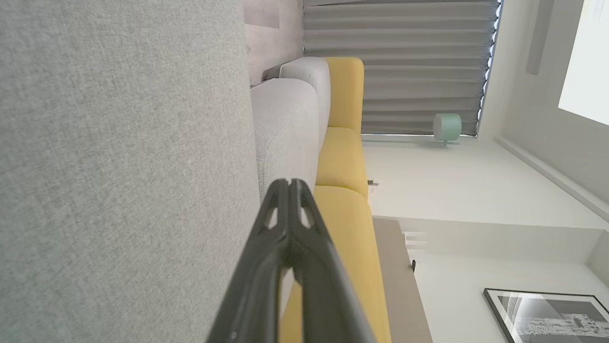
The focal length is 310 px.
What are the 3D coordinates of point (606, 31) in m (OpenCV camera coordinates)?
(2.239, -1.036, 2.253)

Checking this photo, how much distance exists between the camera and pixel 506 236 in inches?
78.73

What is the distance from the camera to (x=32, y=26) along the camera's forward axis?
104 mm

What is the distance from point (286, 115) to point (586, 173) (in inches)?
104.27

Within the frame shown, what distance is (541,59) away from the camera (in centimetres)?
290.5

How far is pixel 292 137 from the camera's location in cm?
84.3

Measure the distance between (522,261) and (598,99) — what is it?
1399 mm

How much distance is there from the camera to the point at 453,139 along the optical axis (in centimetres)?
318.6

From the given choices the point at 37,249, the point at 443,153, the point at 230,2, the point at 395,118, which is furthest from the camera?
the point at 395,118

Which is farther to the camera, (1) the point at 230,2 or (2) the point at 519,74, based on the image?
(2) the point at 519,74

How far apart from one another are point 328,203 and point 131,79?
1.459 m

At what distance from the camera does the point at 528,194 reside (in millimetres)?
2345

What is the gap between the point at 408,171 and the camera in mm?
2733

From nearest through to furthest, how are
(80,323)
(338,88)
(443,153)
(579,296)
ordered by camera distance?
1. (80,323)
2. (579,296)
3. (338,88)
4. (443,153)

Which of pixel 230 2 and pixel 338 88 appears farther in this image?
pixel 338 88

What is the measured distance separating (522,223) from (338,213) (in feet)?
4.262

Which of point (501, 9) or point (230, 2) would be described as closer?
point (230, 2)

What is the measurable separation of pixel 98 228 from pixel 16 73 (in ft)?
0.244

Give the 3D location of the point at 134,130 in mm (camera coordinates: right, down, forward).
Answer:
(-92, -22, 160)

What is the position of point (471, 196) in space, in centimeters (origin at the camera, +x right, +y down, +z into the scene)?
(121.3, 18.0, 229.8)

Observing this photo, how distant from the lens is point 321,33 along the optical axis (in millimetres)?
3370

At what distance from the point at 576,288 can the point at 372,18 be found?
2.867m

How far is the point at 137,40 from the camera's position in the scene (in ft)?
0.527
